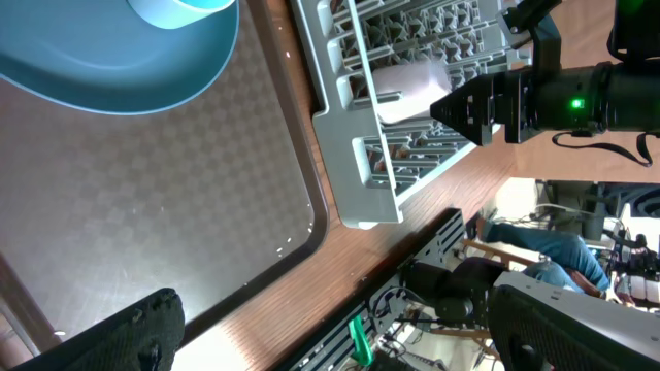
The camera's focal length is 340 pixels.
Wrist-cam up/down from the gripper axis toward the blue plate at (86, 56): up
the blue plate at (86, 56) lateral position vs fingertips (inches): 7.7 left
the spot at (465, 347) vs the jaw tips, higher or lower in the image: lower
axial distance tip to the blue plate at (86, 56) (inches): 8.3
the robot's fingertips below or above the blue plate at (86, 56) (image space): below
